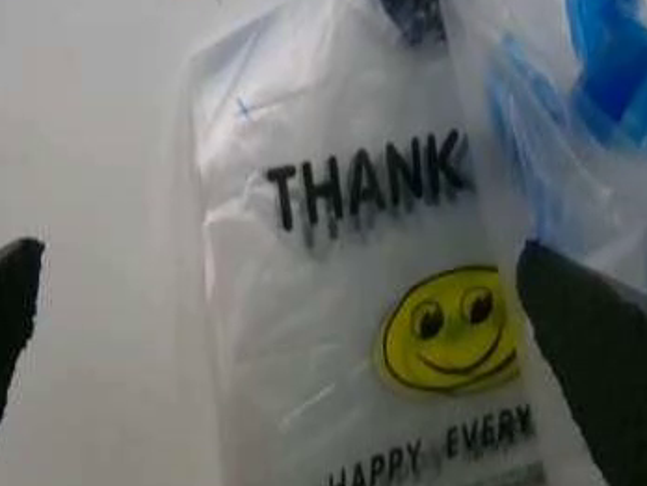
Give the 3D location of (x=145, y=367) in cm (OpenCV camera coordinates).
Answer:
(-11.6, 6.1, 38.2)

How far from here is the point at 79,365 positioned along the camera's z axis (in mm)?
364

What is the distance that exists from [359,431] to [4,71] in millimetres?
273

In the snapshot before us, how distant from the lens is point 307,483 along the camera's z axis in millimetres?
374

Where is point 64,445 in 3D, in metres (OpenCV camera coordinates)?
(-0.166, 0.098, 0.364)

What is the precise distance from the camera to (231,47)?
1.243 ft

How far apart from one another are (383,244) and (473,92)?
96 millimetres

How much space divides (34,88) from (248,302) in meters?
0.161

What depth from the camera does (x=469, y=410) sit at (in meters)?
0.414

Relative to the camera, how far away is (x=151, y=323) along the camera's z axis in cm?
38.1

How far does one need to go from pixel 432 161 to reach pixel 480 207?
4.1cm

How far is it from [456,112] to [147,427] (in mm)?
255

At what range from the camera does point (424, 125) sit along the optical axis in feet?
1.327

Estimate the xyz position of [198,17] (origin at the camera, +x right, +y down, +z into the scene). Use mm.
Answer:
(-80, -107, 377)

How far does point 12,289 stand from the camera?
103 millimetres

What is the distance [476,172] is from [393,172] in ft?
0.190

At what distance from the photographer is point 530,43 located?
1.379 feet

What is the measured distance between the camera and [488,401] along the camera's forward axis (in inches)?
16.45
